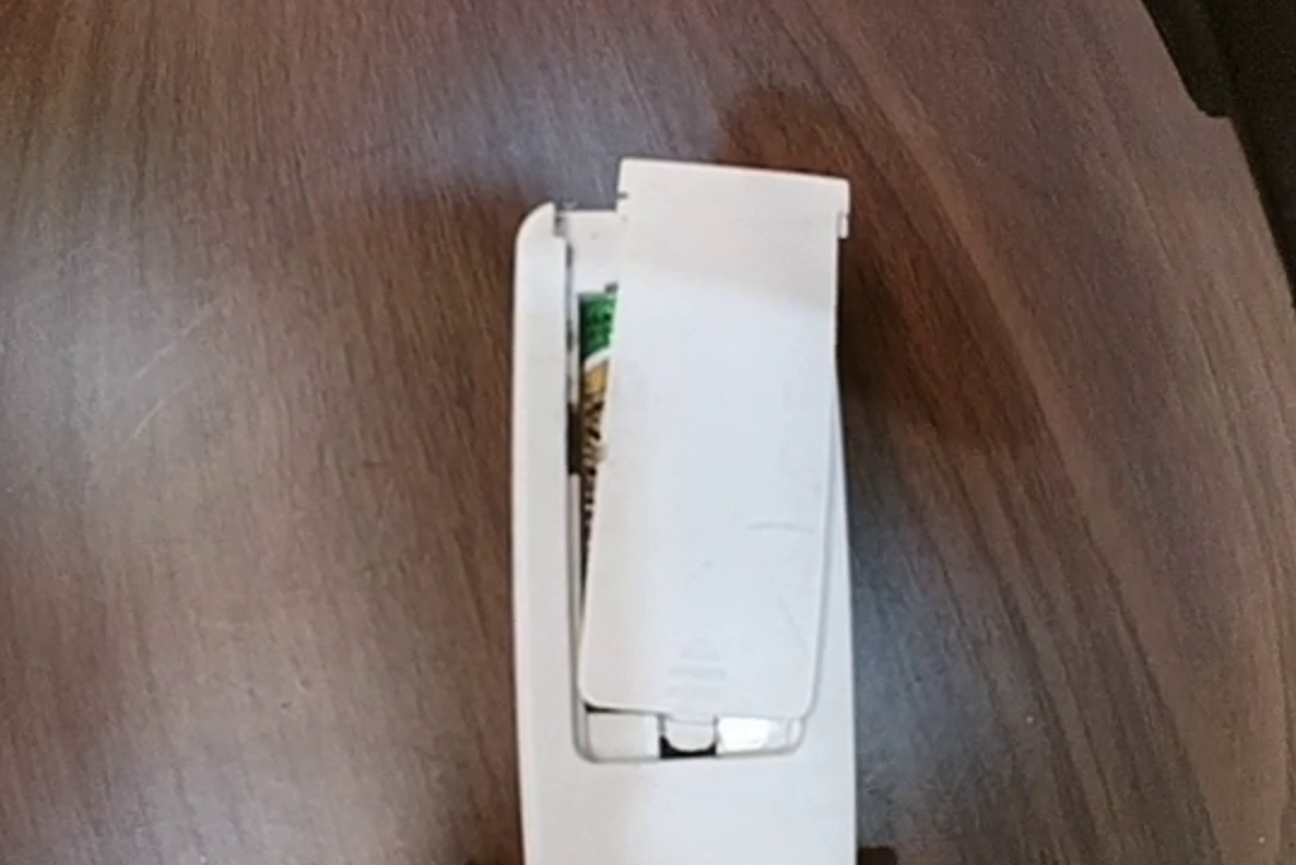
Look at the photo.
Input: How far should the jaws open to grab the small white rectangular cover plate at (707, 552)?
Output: I'd estimate 2.4 cm.
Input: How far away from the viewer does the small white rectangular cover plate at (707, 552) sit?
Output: I'd say 8.1 cm.
